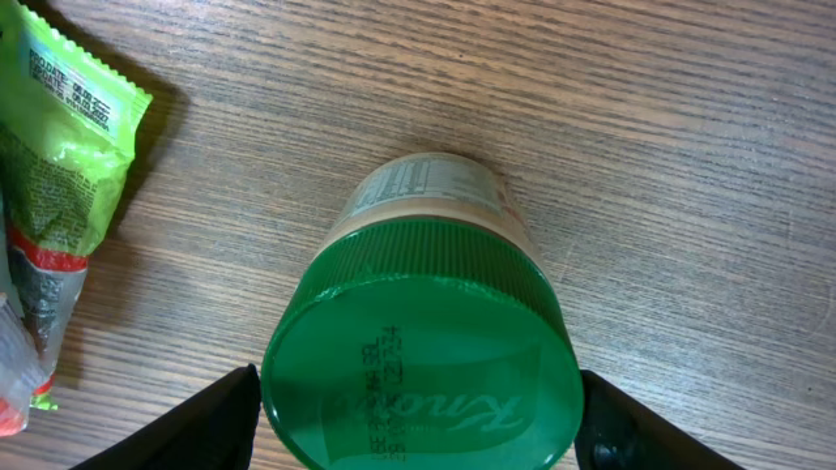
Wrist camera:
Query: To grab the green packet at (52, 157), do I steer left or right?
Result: Left
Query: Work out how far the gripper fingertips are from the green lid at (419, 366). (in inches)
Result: 0.7 in
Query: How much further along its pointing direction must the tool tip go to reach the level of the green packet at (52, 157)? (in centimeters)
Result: 7.1 cm
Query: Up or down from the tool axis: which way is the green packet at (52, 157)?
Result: Up
